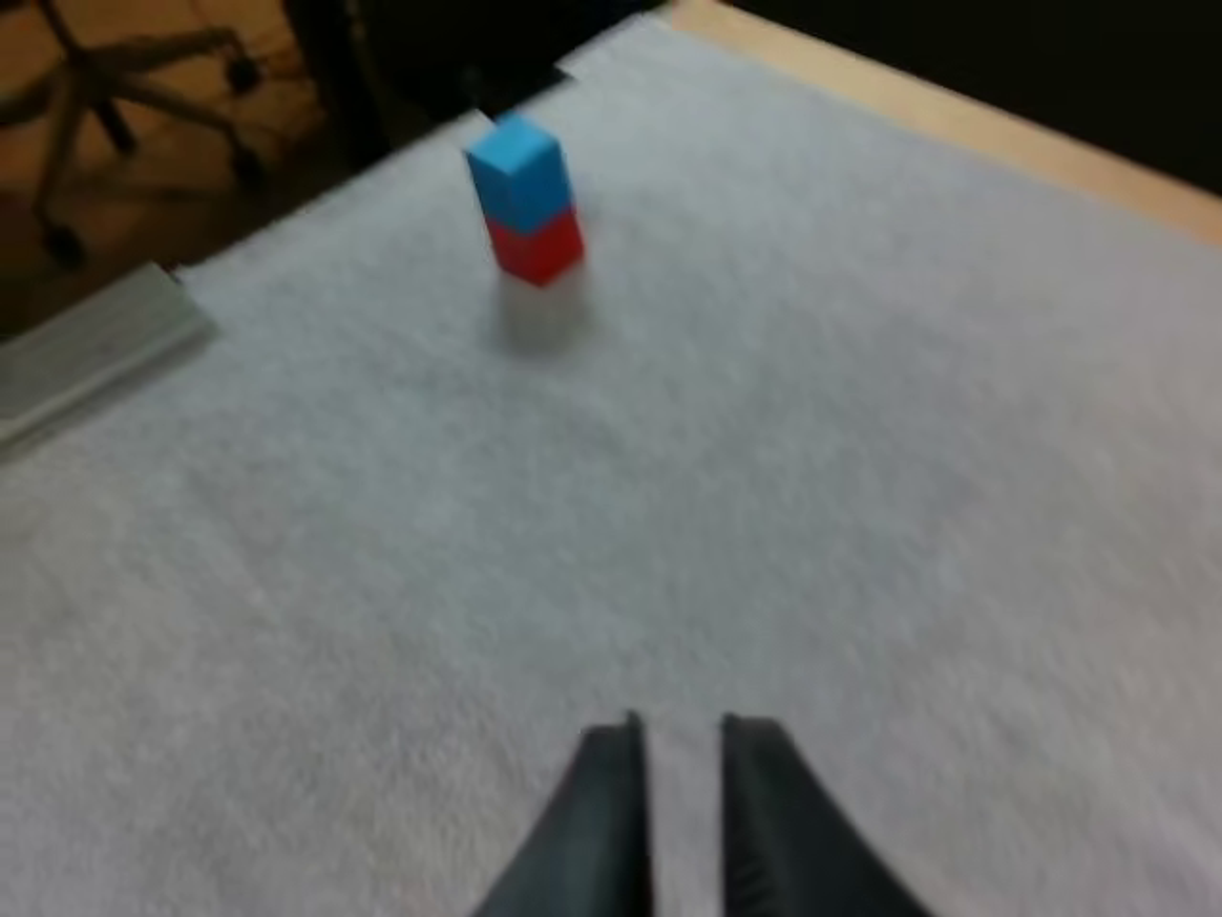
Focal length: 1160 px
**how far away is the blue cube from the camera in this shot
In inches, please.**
I'd estimate 24.4 inches.

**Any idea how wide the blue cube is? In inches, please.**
Around 2.0 inches across.

